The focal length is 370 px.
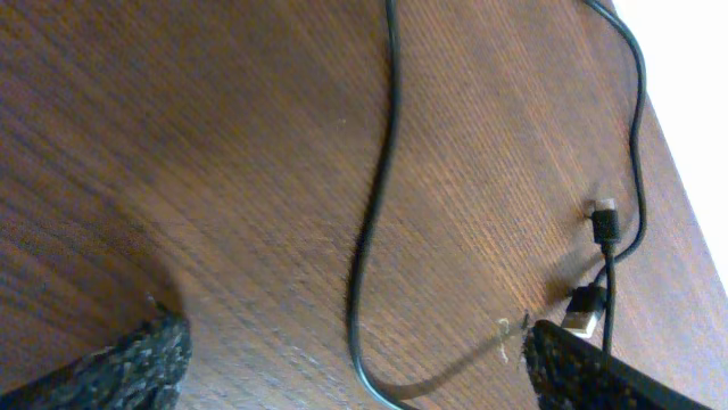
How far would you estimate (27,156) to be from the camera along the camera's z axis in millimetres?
84

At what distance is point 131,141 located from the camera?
0.093m

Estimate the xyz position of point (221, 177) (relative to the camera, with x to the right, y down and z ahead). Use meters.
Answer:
(-0.040, -0.008, 0.104)

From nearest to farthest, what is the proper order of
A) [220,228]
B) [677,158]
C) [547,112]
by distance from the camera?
[220,228] → [547,112] → [677,158]

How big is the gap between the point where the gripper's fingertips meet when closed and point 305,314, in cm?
2.9

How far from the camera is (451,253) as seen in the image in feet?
0.479

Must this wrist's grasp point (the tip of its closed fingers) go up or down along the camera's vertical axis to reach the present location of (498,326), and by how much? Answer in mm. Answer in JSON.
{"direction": "down", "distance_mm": 19}

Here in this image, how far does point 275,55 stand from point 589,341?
0.205 metres

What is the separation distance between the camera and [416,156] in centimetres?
13.5

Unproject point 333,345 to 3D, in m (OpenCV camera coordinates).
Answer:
(-0.010, 0.047, 0.124)

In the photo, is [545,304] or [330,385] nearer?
[330,385]

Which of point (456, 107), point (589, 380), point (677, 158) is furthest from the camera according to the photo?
point (677, 158)

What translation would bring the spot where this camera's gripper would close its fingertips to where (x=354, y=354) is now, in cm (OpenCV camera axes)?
(-0.3, 1.7, 3.1)

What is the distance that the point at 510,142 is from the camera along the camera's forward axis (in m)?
0.158

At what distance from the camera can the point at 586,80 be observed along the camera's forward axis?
18.2 centimetres

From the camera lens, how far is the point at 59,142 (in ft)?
0.283

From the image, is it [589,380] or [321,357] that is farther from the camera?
[321,357]

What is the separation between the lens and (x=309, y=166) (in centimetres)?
11.6

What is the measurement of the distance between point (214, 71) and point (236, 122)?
0.015 m

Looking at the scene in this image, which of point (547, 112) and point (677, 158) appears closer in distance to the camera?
point (547, 112)

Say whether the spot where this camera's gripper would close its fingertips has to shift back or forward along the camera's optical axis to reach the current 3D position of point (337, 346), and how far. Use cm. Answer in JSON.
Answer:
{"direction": "forward", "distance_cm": 2.9}

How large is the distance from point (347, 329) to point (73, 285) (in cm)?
7.8

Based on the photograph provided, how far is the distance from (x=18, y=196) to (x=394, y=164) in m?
0.102

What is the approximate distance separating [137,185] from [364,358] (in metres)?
0.090

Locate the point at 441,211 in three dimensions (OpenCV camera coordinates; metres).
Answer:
(0.030, 0.002, 0.143)

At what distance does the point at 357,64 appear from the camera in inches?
4.80

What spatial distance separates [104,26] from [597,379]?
0.441ft
